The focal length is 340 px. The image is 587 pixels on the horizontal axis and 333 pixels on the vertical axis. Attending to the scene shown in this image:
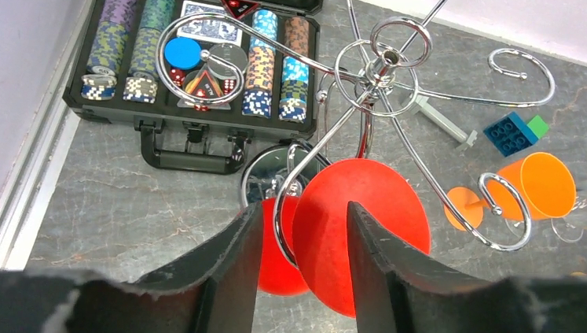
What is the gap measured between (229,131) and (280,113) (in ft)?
0.249

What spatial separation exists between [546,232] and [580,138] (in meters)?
0.234

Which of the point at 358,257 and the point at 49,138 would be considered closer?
the point at 358,257

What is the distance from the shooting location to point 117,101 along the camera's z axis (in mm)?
452

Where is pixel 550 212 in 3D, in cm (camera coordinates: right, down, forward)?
(32.3, 5.8, 40.7)

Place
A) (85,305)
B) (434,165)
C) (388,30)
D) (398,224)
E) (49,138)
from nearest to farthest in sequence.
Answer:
(85,305) < (398,224) < (49,138) < (434,165) < (388,30)

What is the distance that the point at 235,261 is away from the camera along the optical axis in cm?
8.6

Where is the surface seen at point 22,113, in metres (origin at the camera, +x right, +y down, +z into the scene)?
(-0.377, -0.073, 0.489)

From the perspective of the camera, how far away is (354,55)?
61.0 centimetres

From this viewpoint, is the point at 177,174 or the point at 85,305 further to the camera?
the point at 177,174

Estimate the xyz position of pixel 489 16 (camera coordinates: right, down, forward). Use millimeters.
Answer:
(405, -310, 678)

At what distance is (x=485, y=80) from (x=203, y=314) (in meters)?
0.738

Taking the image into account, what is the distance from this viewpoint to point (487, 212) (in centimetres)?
56.2

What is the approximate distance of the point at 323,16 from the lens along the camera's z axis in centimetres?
62.4

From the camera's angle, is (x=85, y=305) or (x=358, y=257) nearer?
(x=85, y=305)

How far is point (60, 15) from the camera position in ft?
1.725

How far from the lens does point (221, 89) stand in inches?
19.12

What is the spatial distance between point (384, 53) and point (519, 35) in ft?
2.310

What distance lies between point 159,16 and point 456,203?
53.9 cm

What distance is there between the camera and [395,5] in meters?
0.668

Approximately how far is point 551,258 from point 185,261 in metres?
0.681

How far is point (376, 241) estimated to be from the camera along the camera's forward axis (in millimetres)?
98

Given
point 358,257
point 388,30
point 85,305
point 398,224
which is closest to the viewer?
point 85,305
